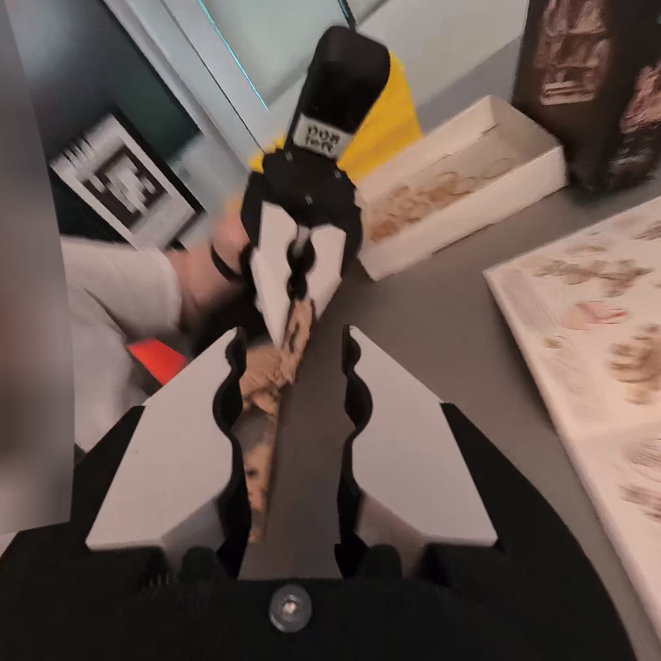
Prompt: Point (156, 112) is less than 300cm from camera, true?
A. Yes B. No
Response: A. Yes

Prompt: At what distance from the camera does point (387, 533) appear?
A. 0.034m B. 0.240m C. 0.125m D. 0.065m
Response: D. 0.065m

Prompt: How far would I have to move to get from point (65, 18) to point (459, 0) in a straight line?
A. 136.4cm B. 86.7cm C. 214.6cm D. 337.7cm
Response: C. 214.6cm

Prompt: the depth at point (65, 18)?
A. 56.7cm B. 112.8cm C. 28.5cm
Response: B. 112.8cm

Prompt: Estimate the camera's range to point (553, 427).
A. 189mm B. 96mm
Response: A. 189mm

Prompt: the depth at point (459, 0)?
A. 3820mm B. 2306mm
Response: B. 2306mm

